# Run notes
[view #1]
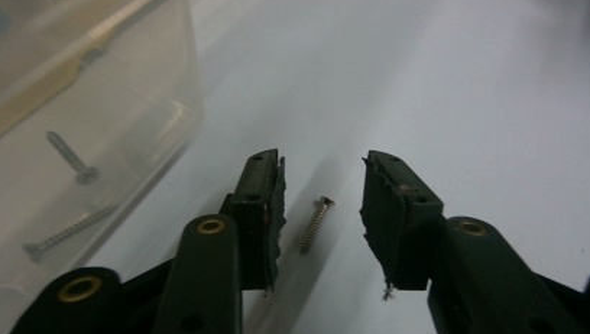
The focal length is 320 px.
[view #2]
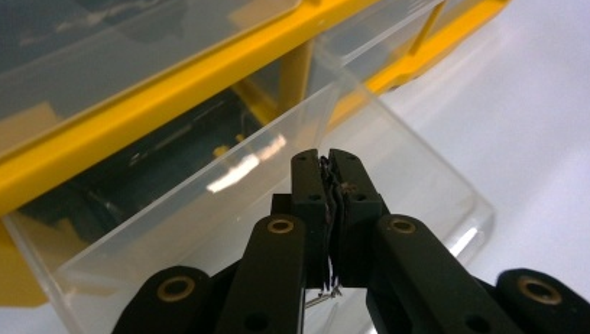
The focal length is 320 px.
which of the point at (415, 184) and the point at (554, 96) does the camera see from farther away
The point at (554, 96).
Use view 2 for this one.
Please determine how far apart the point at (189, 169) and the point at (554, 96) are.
Approximately 30.6 centimetres.
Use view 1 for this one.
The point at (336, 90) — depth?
Approximately 16.3 centimetres.
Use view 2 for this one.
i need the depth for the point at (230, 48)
Approximately 10.2 centimetres.
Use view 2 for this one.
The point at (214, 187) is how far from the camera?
Approximately 12.2 centimetres.
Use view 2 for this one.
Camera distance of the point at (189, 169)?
Approximately 19.3 centimetres.
